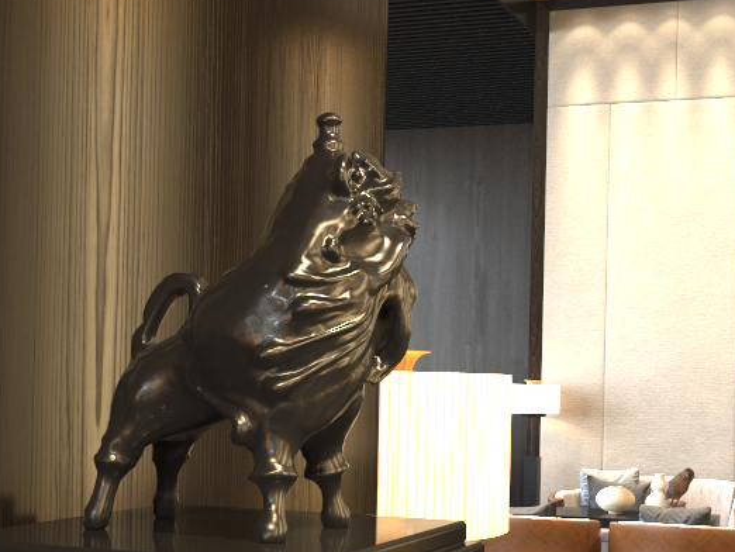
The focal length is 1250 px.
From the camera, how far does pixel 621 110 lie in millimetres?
9110

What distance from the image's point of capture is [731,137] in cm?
876

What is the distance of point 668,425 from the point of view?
28.7 ft

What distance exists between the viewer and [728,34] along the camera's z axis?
8.85 meters

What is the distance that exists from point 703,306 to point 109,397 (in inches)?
324

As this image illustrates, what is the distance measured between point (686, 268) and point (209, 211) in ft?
26.7

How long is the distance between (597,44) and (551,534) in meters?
4.15

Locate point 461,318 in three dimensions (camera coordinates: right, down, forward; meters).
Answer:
(0.95, 0.44, 12.66)

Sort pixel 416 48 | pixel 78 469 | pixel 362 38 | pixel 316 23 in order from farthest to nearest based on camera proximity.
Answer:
pixel 416 48, pixel 362 38, pixel 316 23, pixel 78 469

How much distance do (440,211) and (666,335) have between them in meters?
4.41

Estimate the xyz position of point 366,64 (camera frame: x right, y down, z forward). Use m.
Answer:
(0.00, -0.22, 1.34)

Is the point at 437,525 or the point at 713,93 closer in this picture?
the point at 437,525

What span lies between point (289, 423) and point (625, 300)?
8519mm

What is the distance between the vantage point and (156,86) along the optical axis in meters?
0.98

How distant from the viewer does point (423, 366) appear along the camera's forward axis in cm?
1278

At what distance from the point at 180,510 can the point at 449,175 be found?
39.8 ft

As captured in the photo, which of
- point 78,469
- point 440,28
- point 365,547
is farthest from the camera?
point 440,28

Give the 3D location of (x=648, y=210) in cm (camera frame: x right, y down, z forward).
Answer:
(203, -48, 896)

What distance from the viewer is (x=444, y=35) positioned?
31.6 ft

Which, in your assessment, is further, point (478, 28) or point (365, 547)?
point (478, 28)

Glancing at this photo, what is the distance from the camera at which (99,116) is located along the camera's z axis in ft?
3.01

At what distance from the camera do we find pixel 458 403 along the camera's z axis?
1.51 metres

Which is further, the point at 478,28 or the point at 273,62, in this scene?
the point at 478,28
